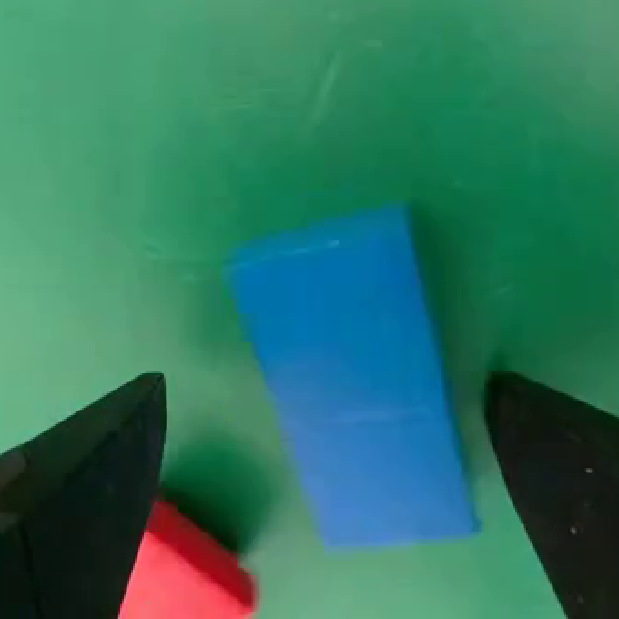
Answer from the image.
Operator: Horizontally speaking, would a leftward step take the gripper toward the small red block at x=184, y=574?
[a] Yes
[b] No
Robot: a
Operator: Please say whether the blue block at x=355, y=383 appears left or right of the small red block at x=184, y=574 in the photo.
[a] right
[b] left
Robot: a
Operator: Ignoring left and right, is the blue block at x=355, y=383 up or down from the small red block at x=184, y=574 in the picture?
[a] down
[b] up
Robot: b
